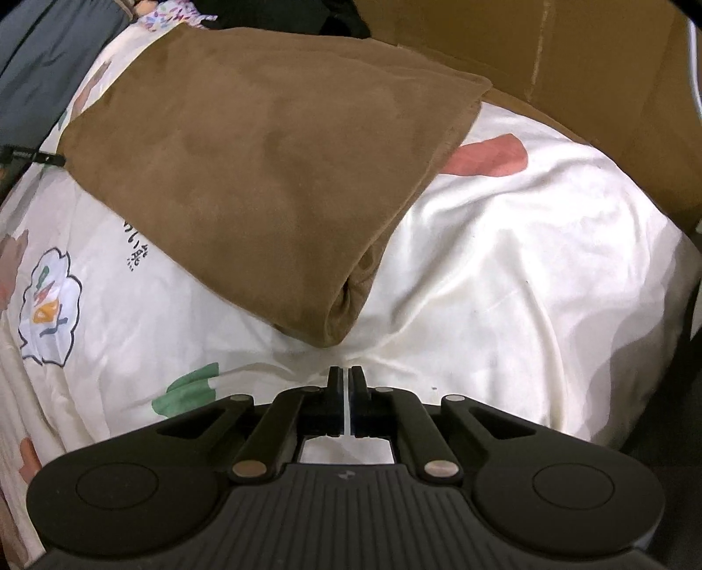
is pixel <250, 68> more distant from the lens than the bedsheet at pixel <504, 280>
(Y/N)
Y
